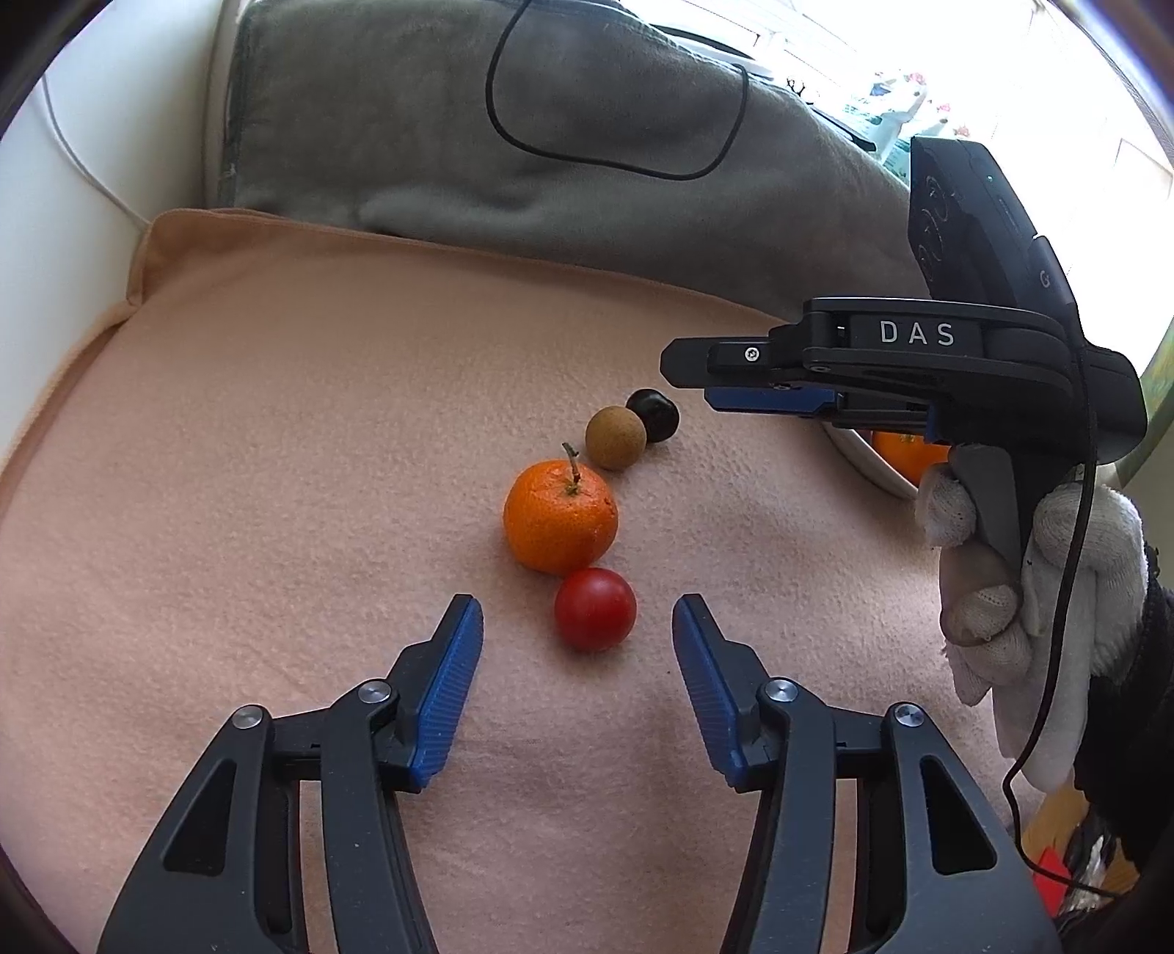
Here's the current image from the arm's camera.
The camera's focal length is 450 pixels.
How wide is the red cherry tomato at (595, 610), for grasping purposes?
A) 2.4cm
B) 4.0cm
A
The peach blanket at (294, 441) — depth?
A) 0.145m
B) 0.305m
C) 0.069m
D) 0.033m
A
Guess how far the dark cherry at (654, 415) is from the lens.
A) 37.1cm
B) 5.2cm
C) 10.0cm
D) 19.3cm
D
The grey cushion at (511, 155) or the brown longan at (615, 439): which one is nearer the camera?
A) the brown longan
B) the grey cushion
A
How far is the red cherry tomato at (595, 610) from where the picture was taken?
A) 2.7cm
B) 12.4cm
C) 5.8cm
B
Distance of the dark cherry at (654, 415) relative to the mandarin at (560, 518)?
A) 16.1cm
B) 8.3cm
B
